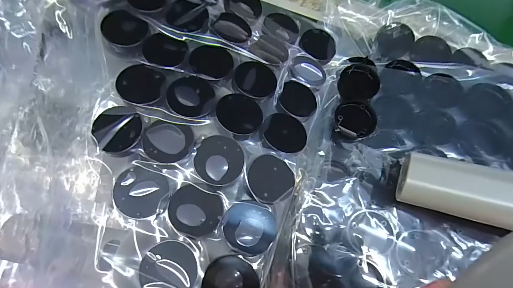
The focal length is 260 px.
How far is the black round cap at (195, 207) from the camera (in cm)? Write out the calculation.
Opposite edges: (169, 201), (220, 221)
Physical size ~ 3.0 cm
Apparent size = sqrt((220 - 169)**2 + (221 - 201)**2) = 55 px
Distance from the camera = focal length * physical size / apparent size = 260 * 3.0 / 55 = 14.2 cm
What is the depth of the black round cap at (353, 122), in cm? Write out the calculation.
Opposite edges: (333, 120), (377, 120)
Physical size ~ 3.2 cm
Apparent size = 377 - 333 = 44 px
Distance from the camera = focal length * physical size / apparent size = 260 * 3.2 / 44 = 18.9 cm
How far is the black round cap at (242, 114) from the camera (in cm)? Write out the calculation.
Opposite edges: (215, 114), (263, 115)
Physical size ~ 2.9 cm
Apparent size = sqrt((263 - 215)**2 + (115 - 114)**2) = 48 px
Distance from the camera = focal length * physical size / apparent size = 260 * 2.9 / 48 = 15.7 cm
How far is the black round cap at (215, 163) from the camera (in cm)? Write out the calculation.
Opposite edges: (193, 160), (244, 160)
Physical size ~ 3.0 cm
Apparent size = 244 - 193 = 51 px
Distance from the camera = focal length * physical size / apparent size = 260 * 3.0 / 51 = 15.3 cm
